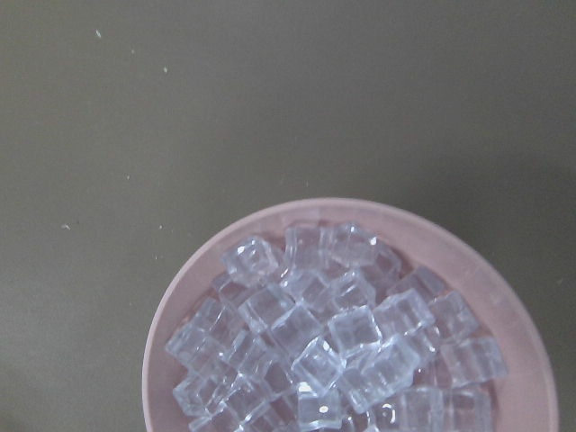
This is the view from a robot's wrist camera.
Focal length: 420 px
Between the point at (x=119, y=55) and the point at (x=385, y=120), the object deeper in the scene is the point at (x=119, y=55).
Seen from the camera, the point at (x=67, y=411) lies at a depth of 33.7cm.
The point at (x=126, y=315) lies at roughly 32.9cm from the camera.
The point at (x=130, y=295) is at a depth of 32.9cm.
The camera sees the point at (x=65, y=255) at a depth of 34.3cm.
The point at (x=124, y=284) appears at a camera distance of 33.0cm.
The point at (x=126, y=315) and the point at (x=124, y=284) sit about 2.4cm from each other.
